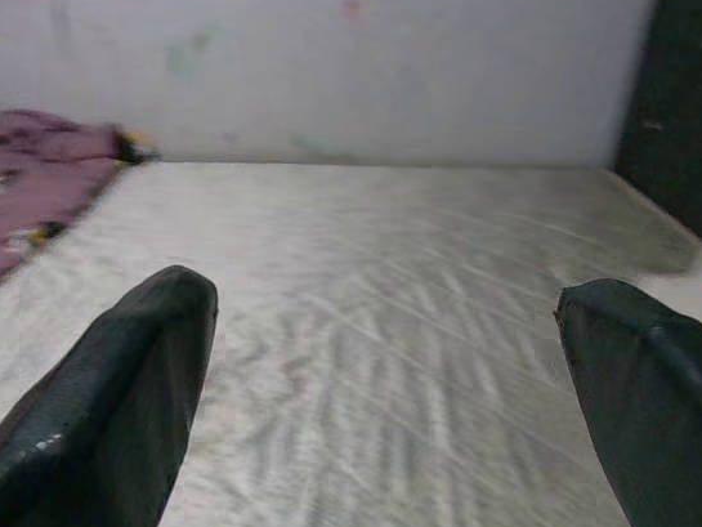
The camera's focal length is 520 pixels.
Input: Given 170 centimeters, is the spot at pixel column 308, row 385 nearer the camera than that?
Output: yep
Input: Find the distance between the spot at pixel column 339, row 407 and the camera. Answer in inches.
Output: 25.4 inches
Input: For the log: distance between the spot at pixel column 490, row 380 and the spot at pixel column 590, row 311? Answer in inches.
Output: 24.9 inches
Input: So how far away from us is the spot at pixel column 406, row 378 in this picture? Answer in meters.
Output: 0.693 meters
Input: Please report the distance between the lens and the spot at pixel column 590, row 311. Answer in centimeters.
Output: 9.1 centimeters
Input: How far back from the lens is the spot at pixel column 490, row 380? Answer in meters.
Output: 0.690 meters
